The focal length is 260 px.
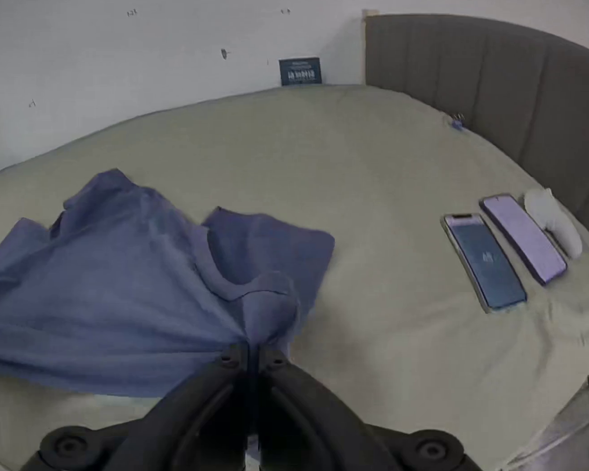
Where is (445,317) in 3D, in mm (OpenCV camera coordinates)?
(146, 76, 212)

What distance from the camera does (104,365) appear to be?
6.43 inches

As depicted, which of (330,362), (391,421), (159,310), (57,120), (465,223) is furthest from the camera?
(57,120)

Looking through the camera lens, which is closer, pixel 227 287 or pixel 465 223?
pixel 227 287

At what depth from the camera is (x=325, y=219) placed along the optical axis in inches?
12.32

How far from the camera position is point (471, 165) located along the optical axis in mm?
382

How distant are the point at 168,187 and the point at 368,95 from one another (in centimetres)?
65.7

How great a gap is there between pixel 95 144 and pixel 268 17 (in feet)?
2.696

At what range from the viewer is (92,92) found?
2.448 ft

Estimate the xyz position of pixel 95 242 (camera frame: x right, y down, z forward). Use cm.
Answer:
(-26.2, 1.0, 26.9)

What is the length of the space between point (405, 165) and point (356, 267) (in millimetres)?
231

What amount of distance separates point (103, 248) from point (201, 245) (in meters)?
0.140

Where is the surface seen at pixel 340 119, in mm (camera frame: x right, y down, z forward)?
(114, -272, 562)

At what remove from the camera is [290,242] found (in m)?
0.275

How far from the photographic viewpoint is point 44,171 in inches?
22.30

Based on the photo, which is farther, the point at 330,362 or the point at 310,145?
the point at 310,145

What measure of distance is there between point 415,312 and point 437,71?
0.644 m

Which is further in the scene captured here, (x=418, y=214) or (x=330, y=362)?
(x=418, y=214)

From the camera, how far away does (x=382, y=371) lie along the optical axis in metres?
0.183

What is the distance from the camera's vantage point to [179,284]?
0.234 m

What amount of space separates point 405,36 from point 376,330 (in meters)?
0.843

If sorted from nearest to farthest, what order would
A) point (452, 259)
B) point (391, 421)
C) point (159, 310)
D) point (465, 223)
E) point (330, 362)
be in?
1. point (391, 421)
2. point (330, 362)
3. point (159, 310)
4. point (452, 259)
5. point (465, 223)

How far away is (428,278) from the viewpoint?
0.801 feet
